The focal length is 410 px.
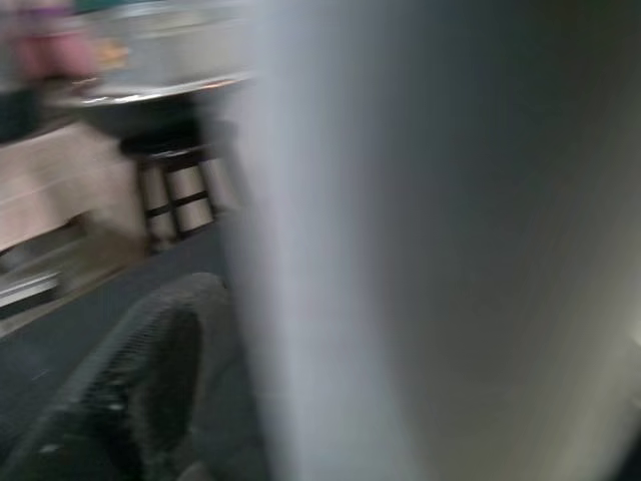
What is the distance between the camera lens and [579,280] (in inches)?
3.02

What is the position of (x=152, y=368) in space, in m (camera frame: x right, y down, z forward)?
(-0.028, 0.022, 0.067)

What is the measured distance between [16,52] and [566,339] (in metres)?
1.132

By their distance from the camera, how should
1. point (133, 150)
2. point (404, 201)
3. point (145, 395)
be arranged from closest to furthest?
point (145, 395)
point (404, 201)
point (133, 150)

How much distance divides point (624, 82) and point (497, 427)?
6.4cm

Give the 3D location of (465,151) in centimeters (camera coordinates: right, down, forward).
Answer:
(2.9, -1.7, 8.3)

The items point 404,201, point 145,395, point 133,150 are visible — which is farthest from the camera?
point 133,150

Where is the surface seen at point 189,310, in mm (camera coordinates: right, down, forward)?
(-27, 15, 85)

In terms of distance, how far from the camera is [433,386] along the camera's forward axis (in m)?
0.071

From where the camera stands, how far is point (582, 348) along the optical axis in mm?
80

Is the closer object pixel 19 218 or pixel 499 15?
pixel 499 15

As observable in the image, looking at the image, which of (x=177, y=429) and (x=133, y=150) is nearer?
(x=177, y=429)

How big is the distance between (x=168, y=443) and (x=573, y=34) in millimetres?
99

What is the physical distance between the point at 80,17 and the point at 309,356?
3.160 ft

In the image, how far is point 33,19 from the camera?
2.817ft

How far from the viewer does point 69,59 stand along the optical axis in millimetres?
834

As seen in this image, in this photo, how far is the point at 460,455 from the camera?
7.0 centimetres

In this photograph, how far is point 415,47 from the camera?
12.5 centimetres

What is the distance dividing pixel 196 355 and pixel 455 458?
5.0 cm

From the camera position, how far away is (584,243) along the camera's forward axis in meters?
0.076

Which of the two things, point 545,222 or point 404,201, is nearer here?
point 545,222

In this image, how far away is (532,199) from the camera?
79mm
